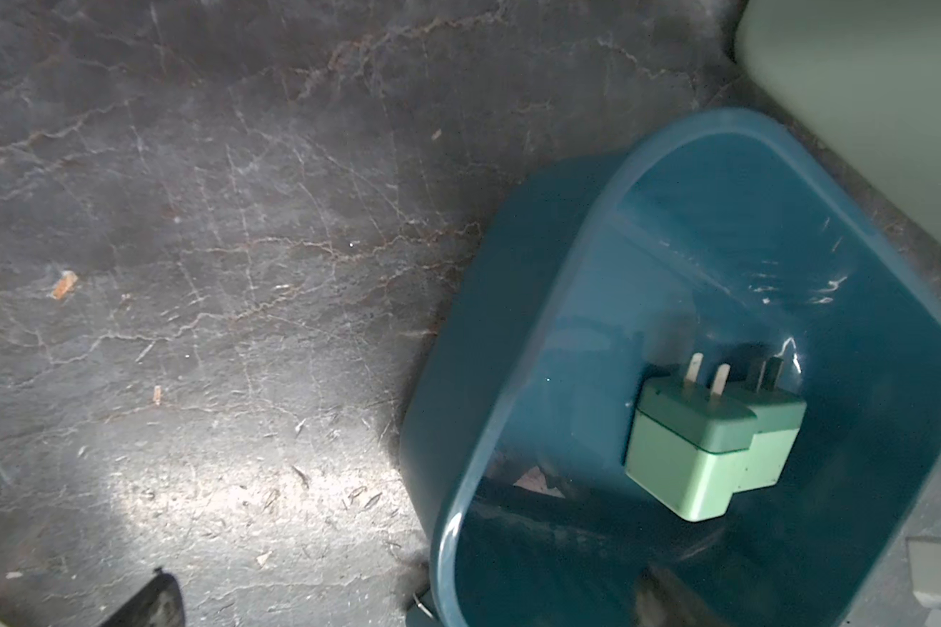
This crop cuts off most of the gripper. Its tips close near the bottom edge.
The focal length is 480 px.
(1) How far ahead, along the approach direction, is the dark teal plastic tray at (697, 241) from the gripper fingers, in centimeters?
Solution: 13.8 cm.
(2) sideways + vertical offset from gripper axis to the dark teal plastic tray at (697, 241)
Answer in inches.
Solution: 4.9 in right, then 1.3 in up.
